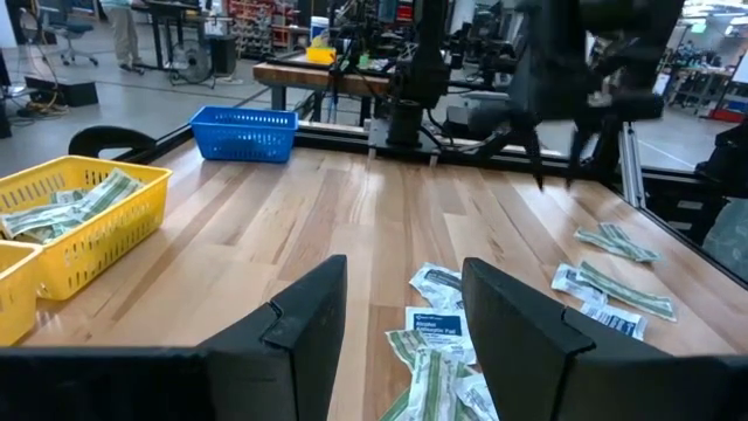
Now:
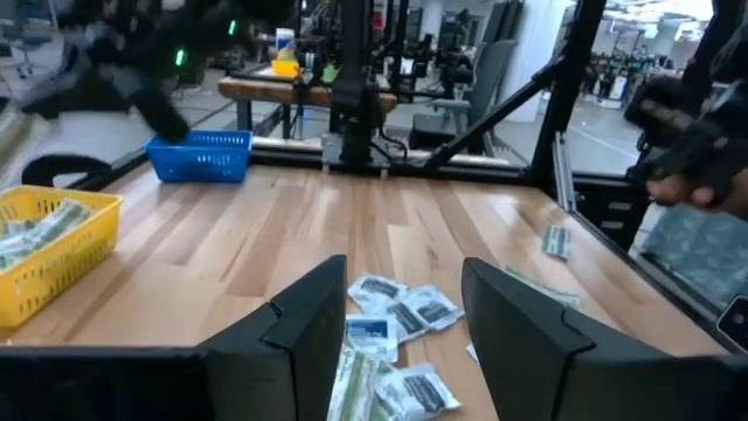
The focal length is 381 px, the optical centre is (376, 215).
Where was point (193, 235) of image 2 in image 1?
[240, 215]
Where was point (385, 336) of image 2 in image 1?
[459, 334]
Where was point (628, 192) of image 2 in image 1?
[700, 190]
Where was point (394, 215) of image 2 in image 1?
[449, 204]
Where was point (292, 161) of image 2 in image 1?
[337, 145]
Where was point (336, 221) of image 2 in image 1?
[388, 207]
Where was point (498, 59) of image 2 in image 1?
hidden
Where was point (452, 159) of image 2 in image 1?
[505, 148]
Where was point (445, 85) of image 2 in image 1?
[485, 76]
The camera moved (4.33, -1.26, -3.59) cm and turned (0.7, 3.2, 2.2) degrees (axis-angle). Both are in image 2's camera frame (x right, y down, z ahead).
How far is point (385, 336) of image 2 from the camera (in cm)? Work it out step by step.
In image 1: (459, 334)
Lens distortion: small
With the camera's turn undone = (459, 334) rotated by (-0.7, -3.2, -2.2) degrees = (442, 335)
Shift in x = 442 - 385 = 57 px
Pixels from centre = 442 - 376 = 66 px
Depth = (focal length × move right - pixels from centre × move ahead) / shift = (381 × 4.33 - 66 × (-3.59)) / 57 = (1649.73 - (-236.94)) / 57 = 1886.67 / 57 = 33.1 cm
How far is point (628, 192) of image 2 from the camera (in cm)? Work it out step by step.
In image 1: (700, 190)
Lens distortion: small
With the camera's turn undone = (700, 190) rotated by (-0.7, -3.2, -2.2) degrees = (664, 184)
Shift in x = 664 - 628 = 36 px
Pixels from centre = 664 - 376 = 288 px
Depth = (focal length × move right - pixels from centre × move ahead) / shift = (381 × 4.33 - 288 × (-3.59)) / 36 = (1649.73 - (-1033.92)) / 36 = 2683.65 / 36 = 74.5 cm
